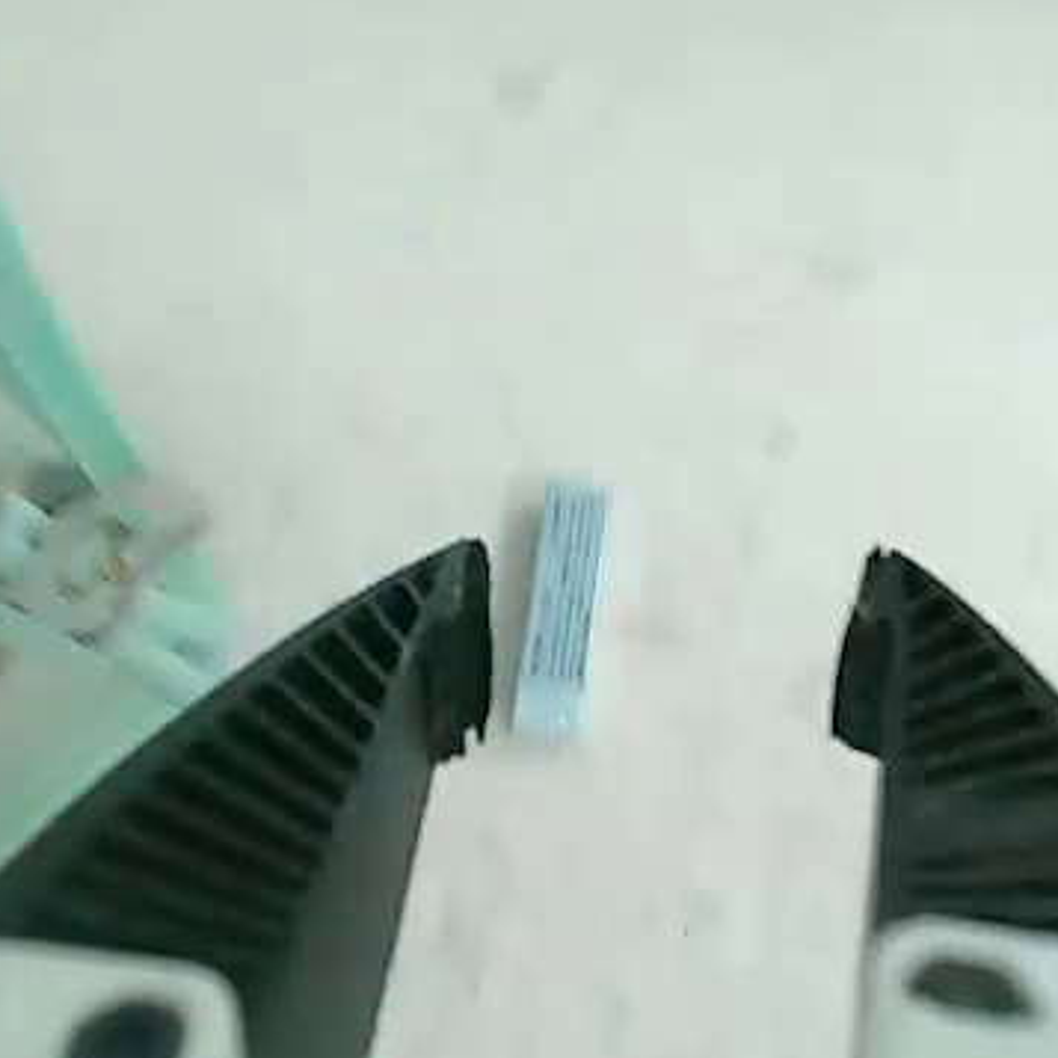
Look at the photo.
<question>What is the true length of the small eraser at (564, 603), not its size in pixels, in mm?</question>
<answer>65 mm</answer>
<question>Any idea how wide the small eraser at (564, 603) is, in mm?</question>
<answer>18 mm</answer>
<question>Which of the table at (929, 188) and the small eraser at (564, 603) is at the front, depth-wise?</question>
<answer>The small eraser</answer>
